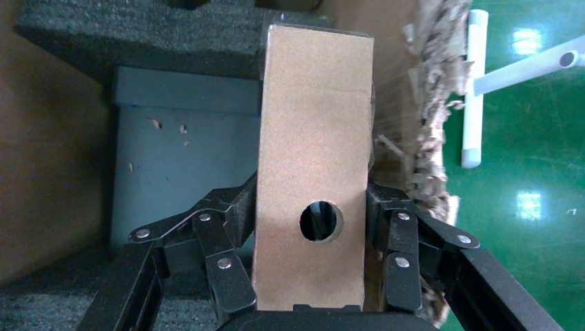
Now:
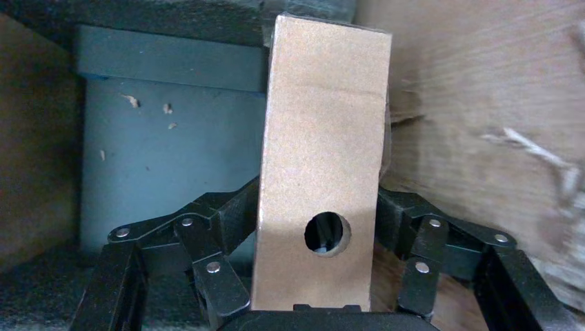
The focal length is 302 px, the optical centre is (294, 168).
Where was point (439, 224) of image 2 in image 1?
on the gripper
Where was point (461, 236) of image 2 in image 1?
on the gripper
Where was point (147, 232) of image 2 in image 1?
on the gripper
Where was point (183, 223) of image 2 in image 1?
on the gripper
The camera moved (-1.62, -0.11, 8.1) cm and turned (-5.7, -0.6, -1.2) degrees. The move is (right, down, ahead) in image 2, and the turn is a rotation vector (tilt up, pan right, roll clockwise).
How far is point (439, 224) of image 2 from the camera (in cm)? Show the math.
Same point in image 1: it moves with the camera, so can't triangulate
Depth by eye: about 10.8 cm
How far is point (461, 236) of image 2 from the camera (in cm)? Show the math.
Same point in image 1: it moves with the camera, so can't triangulate
Depth by eye: about 10.5 cm
